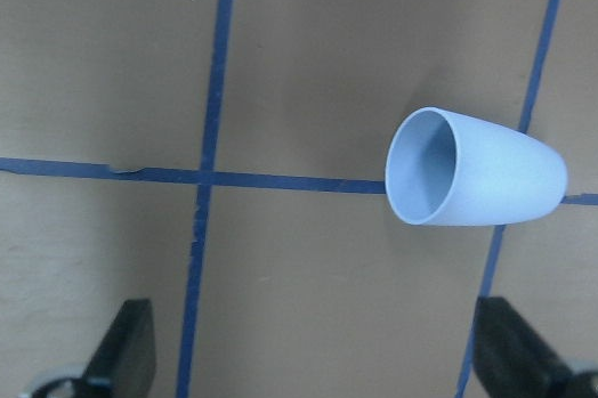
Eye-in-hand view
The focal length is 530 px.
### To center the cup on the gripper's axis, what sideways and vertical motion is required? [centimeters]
10 to the right, 1 up

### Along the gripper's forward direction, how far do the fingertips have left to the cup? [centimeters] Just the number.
17

